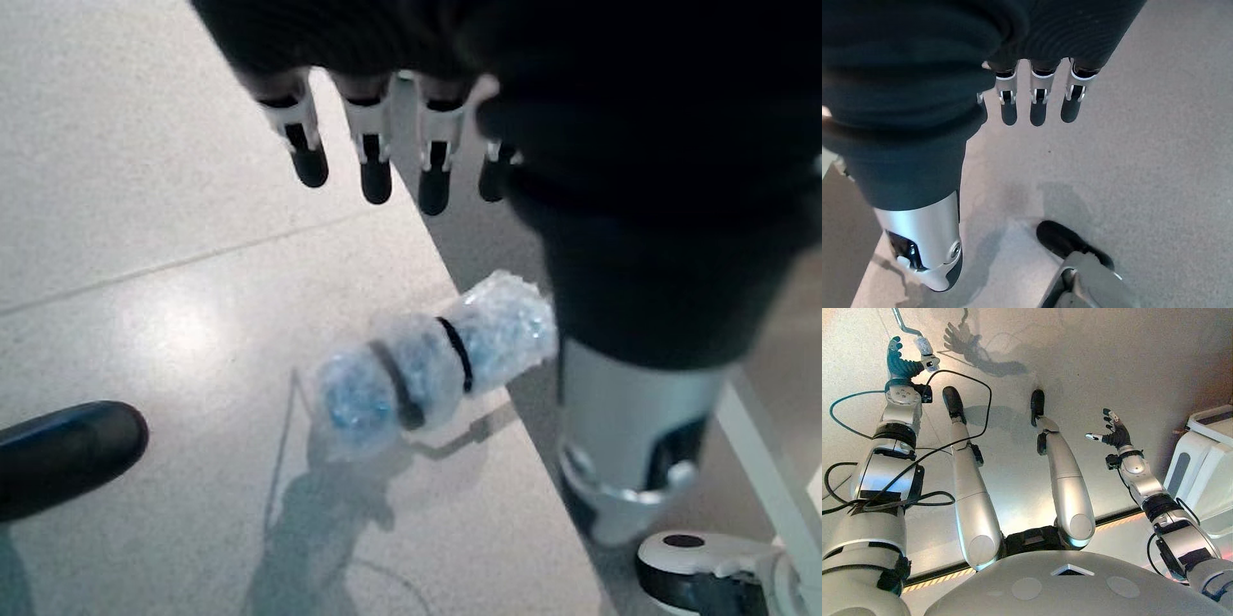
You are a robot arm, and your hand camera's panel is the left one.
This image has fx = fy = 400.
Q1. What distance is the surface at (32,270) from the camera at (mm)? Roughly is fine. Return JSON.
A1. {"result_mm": 400}

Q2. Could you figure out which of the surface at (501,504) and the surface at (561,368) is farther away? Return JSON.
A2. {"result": "surface at (501,504)"}

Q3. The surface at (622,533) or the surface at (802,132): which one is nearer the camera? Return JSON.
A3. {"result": "surface at (802,132)"}

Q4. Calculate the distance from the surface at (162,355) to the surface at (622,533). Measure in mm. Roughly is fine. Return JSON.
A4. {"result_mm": 436}

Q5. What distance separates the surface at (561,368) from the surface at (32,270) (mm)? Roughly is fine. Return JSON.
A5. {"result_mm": 522}

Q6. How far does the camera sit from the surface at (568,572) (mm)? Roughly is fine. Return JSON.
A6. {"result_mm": 469}

